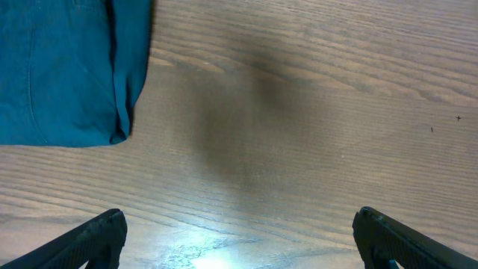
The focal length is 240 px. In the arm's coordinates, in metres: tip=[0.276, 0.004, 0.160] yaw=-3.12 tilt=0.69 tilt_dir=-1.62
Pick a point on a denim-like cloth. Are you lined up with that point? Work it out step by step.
Denim-like cloth: pixel (75, 41)
Going straight down, the gripper lands at: (231, 202)
Offset right in the picture ≈ -0.156 m
Offset up in the picture ≈ 0.153 m
Picture right, in the arm's axes = (cos(yaw), sin(yaw)) = (cos(-3.12), sin(-3.12)) = (-1.000, -0.022)
Picture up, in the arm's axes = (-sin(yaw), cos(yaw)) = (0.022, -1.000)
Move = offset right × picture right + offset up × picture up = -0.156 × (-1.000, -0.022) + 0.153 × (0.022, -1.000) = (0.159, -0.150) m
New position = tip + move = (0.276, 0.004) + (0.159, -0.150) = (0.435, -0.146) m
Distance to move = √(0.159² + (-0.150)²) = 0.219 m
Lined up (within 0.02 m)? 0.219 ≥ 0.02, so no
